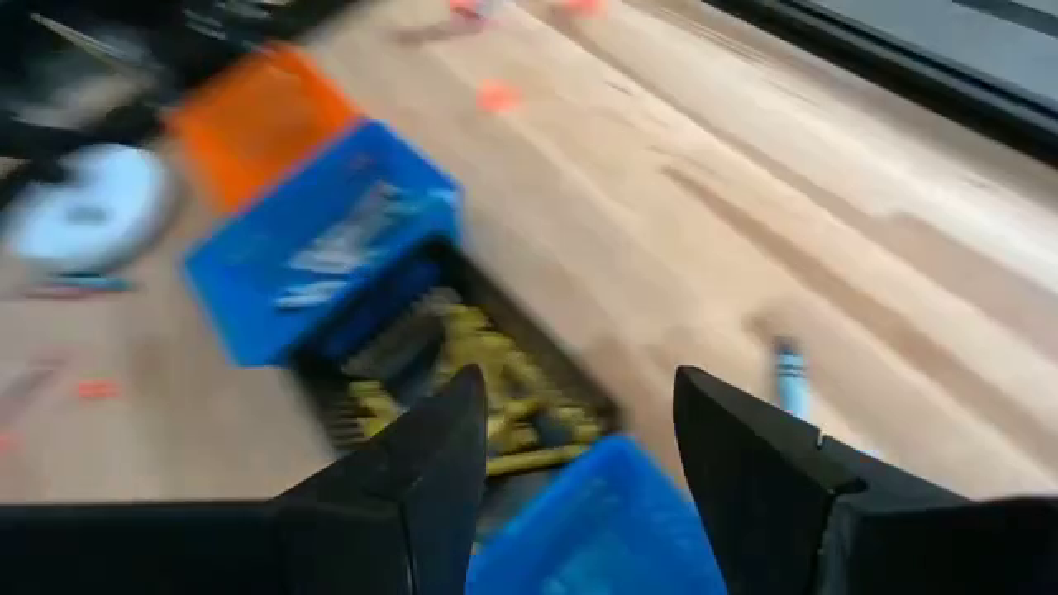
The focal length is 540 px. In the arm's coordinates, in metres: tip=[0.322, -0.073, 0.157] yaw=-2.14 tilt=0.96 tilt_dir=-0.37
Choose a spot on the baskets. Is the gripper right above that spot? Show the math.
Baskets: at (620, 526)
Going straight down, the gripper lands at: (653, 513)
Offset right in the picture ≈ -0.017 m
Offset up in the picture ≈ 0.001 m
Picture right, in the arm's axes = (cos(yaw), sin(yaw)) = (cos(-2.14), sin(-2.14)) = (-0.539, -0.842)
Picture up, in the arm's axes = (-sin(yaw), cos(yaw)) = (0.842, -0.539)
Move = offset right × picture right + offset up × picture up = -0.017 × (-0.539, -0.842) + 0.001 × (0.842, -0.539) = (0.010, 0.014) m
Goal = tip + move = (0.322, -0.073) + (0.010, 0.014) = (0.332, -0.059) m
Distance to move = √(0.010² + 0.014²) = 0.017 m
Lined up (within 0.02 m)? 0.017 < 0.02, so yes
